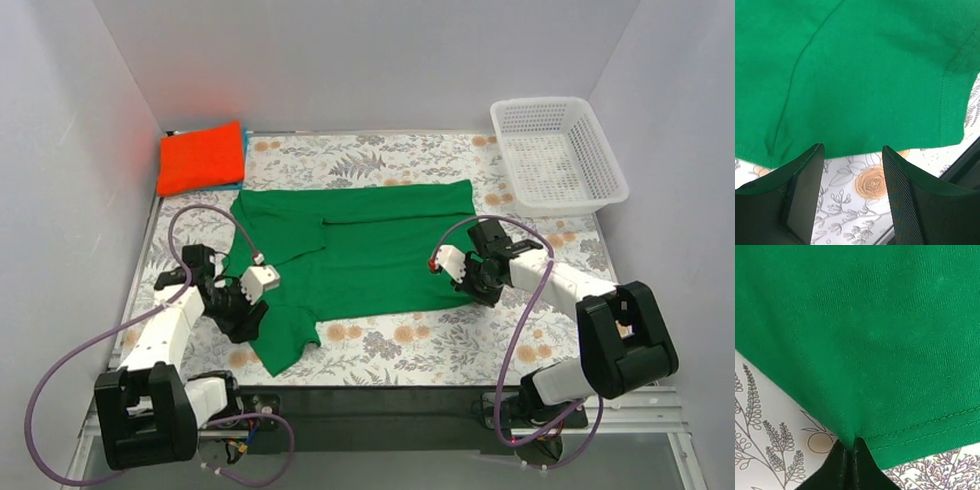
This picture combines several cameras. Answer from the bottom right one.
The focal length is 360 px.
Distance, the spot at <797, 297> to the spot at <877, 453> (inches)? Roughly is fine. 3 in.
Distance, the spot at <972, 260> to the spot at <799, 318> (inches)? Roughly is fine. 2 in.
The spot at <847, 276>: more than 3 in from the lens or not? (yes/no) Yes.
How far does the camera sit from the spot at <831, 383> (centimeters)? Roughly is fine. 13 cm.
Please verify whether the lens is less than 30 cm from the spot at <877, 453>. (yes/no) Yes.
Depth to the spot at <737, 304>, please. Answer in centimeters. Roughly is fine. 12 cm.
